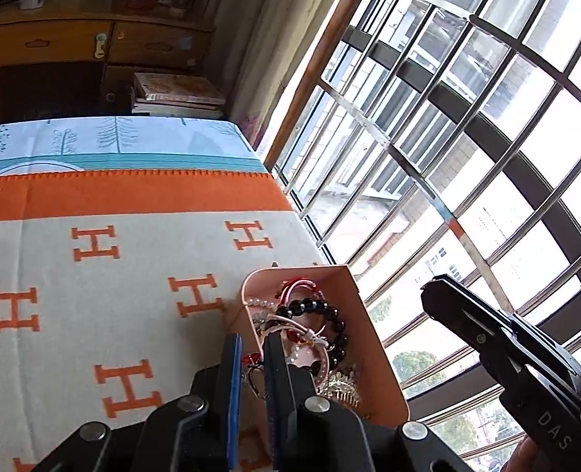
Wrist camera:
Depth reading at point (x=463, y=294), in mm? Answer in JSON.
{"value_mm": 135}
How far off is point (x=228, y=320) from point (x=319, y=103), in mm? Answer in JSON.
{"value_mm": 826}
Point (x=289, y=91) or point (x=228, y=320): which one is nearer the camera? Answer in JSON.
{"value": "point (x=228, y=320)"}
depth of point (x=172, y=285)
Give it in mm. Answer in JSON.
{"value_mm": 278}
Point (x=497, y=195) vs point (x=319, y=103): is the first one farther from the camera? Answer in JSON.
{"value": false}
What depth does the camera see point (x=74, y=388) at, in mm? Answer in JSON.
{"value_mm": 175}
